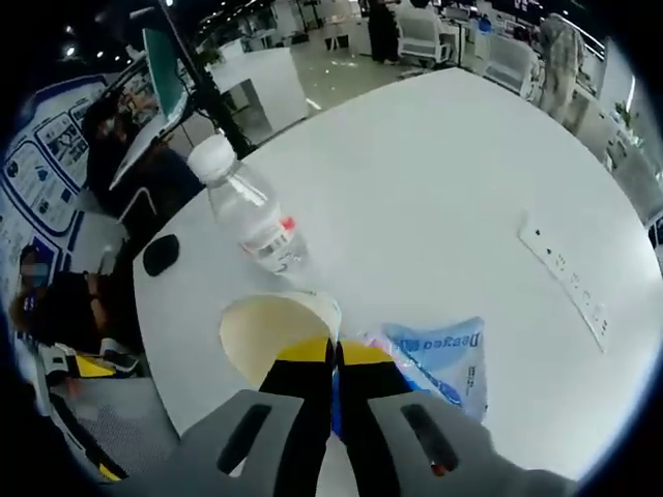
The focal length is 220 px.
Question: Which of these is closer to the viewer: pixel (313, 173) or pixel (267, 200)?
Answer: That would be pixel (267, 200).

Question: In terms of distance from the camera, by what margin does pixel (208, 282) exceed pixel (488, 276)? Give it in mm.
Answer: Roughly 64mm farther from the camera.

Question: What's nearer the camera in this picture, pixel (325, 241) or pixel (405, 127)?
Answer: Should be pixel (325, 241).

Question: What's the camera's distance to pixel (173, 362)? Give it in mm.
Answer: The camera is 221mm from pixel (173, 362).

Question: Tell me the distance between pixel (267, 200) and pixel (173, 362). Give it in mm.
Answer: About 286mm, straight-line.

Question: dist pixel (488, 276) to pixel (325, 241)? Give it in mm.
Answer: About 206mm, straight-line.

